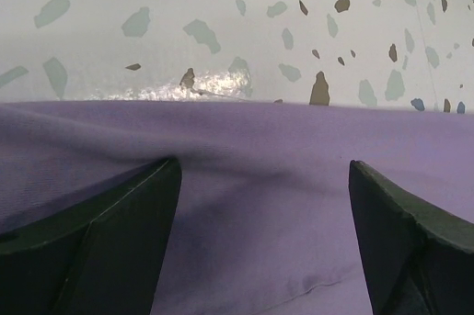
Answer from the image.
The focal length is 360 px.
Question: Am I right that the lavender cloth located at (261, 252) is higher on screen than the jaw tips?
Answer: No.

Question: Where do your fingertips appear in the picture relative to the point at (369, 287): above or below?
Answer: Above.

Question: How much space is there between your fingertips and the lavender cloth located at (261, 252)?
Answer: Roughly 4.8 cm.

